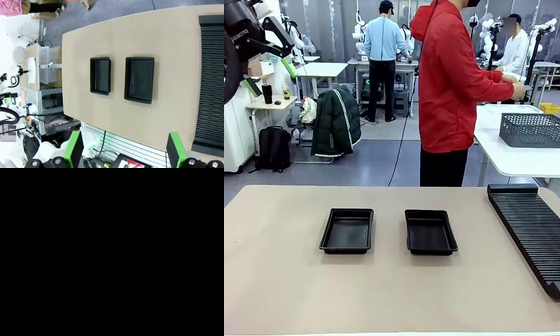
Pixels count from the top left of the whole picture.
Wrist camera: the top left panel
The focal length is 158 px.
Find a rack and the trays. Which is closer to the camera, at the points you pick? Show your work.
Rack: at (222, 80), depth ≈ 45.5 cm
Trays: at (139, 79), depth ≈ 68.9 cm
Depths: 45.5 < 68.9
Answer: rack
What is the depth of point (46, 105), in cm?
244.4
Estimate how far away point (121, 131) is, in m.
0.791
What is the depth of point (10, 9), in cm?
183.3
